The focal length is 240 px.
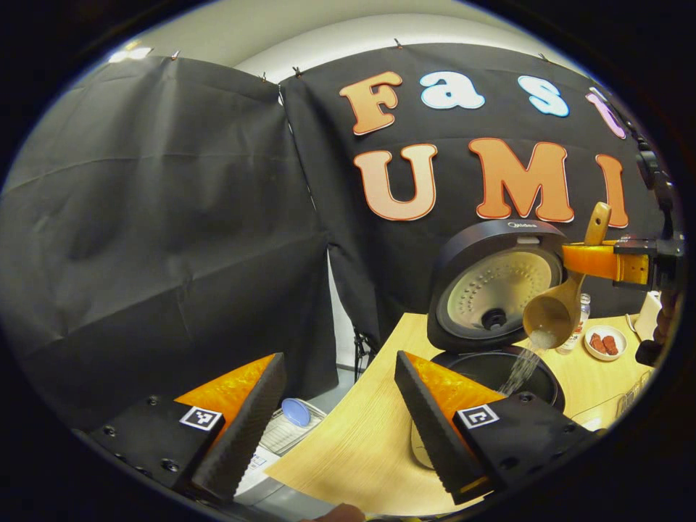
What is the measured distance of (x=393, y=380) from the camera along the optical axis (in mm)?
503

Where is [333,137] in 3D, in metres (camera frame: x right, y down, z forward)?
(-0.053, -0.607, 0.869)

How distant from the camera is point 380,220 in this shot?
2.904 feet

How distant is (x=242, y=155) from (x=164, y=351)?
706 millimetres

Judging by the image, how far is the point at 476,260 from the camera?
0.240 m

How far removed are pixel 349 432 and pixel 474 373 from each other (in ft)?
0.917

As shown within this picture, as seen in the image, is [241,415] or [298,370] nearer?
[241,415]

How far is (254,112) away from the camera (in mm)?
699

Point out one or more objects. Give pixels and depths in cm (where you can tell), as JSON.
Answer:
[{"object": "wooden table", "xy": [364, 435], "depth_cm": 33.9}, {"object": "wooden spoon", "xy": [556, 312]}, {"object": "black rice cooker", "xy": [494, 290], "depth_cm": 28.1}]

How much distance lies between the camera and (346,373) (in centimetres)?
132.4

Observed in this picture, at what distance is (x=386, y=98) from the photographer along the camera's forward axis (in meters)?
0.679

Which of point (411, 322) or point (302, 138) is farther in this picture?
point (302, 138)

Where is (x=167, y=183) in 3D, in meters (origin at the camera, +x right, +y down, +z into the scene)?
(-0.446, -0.224, 0.416)

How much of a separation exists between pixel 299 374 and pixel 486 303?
0.889 m

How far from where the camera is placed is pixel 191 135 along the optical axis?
18.42 inches

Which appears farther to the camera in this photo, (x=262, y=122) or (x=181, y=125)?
(x=262, y=122)

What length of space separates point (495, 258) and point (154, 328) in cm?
62.8

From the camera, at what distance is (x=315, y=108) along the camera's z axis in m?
0.851
